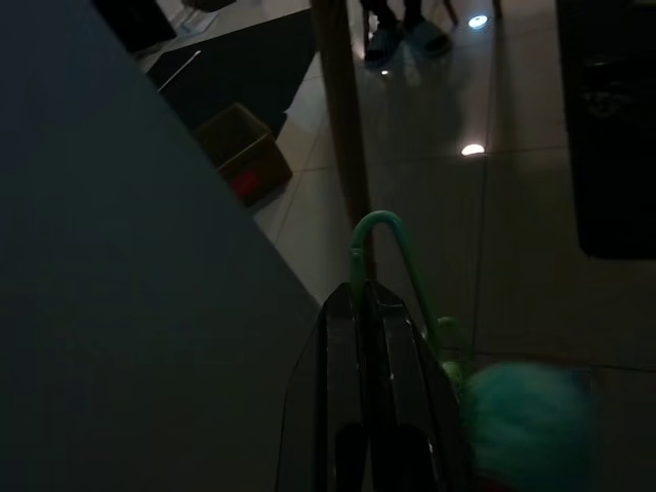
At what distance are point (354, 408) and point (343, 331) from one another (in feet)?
0.057

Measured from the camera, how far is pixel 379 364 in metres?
0.078

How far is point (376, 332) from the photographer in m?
0.083

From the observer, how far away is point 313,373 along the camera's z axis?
7.4 centimetres

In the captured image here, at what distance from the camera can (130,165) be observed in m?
0.436

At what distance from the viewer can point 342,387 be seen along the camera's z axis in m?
0.071

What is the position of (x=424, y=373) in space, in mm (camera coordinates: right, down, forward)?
(17, 23, 74)

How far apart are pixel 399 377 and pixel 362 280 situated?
0.036m

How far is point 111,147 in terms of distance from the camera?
41.6cm

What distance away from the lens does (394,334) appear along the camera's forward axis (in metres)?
0.081

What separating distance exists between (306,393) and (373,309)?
0.086 feet

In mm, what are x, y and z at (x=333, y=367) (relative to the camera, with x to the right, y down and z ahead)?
(1, 22, 75)

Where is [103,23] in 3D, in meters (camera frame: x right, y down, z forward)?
(-0.225, -0.221, 0.407)

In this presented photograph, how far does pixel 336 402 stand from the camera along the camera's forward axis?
0.069 metres

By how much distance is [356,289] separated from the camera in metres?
0.103
